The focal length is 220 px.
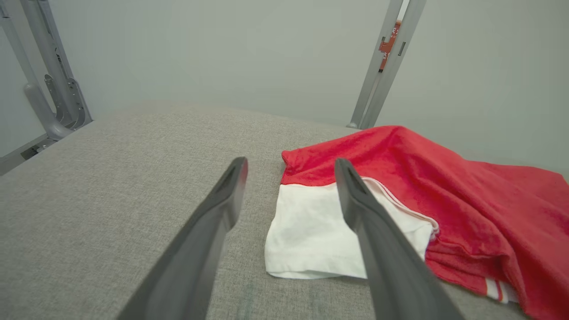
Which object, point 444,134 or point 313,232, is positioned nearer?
point 313,232

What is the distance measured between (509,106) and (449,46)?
286 mm

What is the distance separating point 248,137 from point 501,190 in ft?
1.01

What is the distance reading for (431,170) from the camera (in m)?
0.22

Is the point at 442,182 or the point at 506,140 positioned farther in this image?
the point at 506,140

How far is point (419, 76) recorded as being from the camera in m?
0.60

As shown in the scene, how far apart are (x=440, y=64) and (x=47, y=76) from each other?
122.6 centimetres

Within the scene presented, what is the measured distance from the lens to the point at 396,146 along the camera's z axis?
24.5cm

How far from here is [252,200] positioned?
8.75 inches

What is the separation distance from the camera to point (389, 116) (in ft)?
2.23

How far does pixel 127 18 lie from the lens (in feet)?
2.01

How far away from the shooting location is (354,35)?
1.888ft

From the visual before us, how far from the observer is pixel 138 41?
0.65 m

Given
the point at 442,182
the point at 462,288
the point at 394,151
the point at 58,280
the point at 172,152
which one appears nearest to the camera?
the point at 58,280

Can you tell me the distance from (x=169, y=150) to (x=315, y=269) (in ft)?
0.73

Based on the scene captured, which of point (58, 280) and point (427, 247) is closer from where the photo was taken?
point (58, 280)

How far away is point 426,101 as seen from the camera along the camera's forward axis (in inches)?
25.15

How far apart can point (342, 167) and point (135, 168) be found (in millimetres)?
245

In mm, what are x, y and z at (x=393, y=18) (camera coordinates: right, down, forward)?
(280, -342, 542)

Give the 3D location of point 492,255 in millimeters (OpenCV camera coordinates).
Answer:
(172, 86, 168)

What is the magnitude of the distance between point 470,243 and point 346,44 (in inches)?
21.82

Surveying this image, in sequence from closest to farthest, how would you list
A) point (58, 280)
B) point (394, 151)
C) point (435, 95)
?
point (58, 280) → point (394, 151) → point (435, 95)

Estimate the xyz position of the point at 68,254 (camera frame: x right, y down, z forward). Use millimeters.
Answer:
(-171, 82, 162)
